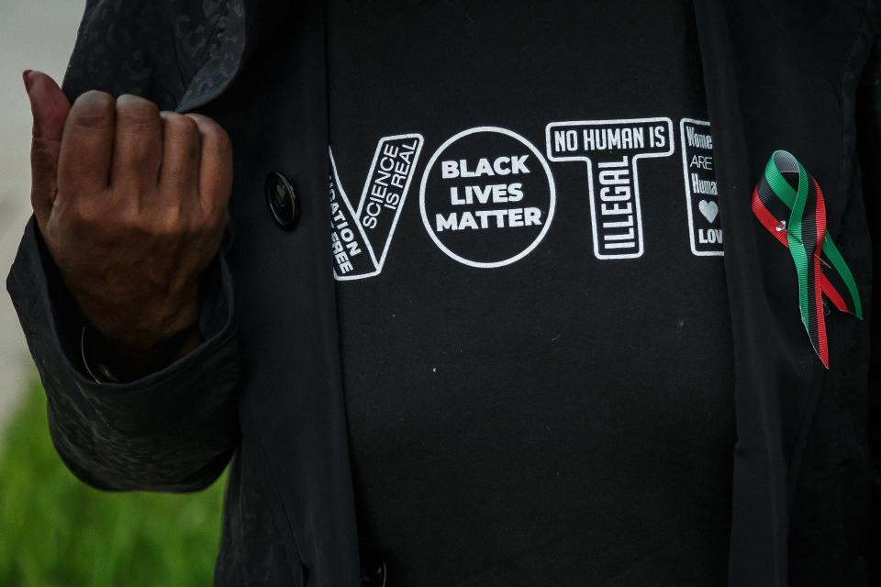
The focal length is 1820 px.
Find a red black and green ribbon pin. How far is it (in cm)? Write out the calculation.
Location: (806, 244)
Opposite edges: (775, 152), (828, 367)
Apparent span = √((828 − 775)² + (367 − 152)²) = 221 px
Real span ≈ 10.0 cm
Depth = focal length × real span / apparent span = 1820 × 10.0 / 221 = 82.4 cm
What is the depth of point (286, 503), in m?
0.824
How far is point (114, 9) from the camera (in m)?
0.840
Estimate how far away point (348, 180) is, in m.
0.823
